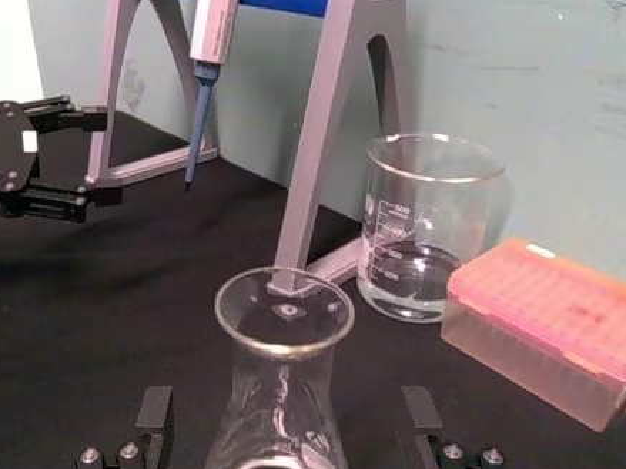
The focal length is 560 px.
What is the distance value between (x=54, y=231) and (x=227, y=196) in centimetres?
17.6

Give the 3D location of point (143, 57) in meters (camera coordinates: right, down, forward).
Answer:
(-0.232, -0.242, 0.746)

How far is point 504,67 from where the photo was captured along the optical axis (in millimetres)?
411

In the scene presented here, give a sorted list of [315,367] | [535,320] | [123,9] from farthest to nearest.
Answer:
[123,9] > [535,320] > [315,367]

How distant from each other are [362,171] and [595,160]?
204 mm

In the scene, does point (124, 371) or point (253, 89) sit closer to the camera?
point (124, 371)

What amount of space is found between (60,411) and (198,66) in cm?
26.0

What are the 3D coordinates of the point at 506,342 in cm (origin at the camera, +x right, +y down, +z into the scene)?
(12.2, 6.9, 36.9)

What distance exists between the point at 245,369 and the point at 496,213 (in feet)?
1.069

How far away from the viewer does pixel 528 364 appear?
1.187ft

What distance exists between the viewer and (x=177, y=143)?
28.36 inches

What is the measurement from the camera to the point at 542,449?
32.9cm

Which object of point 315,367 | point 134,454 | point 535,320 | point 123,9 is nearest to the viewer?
point 134,454

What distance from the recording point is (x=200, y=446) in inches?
12.10

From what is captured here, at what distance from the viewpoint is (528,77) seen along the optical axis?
401 millimetres

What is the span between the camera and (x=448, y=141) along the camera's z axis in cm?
43.4

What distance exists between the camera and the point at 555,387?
0.354 m

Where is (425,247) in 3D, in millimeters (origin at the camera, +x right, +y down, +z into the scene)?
(76, 9, 391)

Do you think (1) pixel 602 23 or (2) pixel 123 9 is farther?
(2) pixel 123 9

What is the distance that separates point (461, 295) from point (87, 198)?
0.825 ft

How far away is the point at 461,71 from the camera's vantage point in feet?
1.424

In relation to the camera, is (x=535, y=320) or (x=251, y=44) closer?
(x=535, y=320)

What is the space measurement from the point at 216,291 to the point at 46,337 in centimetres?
12.8
